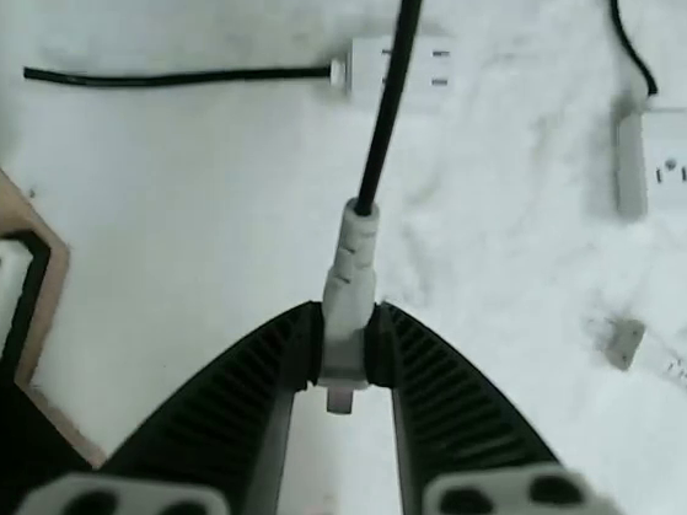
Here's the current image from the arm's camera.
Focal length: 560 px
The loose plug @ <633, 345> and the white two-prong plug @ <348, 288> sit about 7.0in from each other.
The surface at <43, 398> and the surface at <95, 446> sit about 1.2in from each other.
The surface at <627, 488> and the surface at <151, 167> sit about 10.3in from each other.
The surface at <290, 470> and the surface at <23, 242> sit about 6.0in from each other.
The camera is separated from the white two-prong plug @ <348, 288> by 5.1in.
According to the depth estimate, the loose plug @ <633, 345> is 9.8in from the camera.
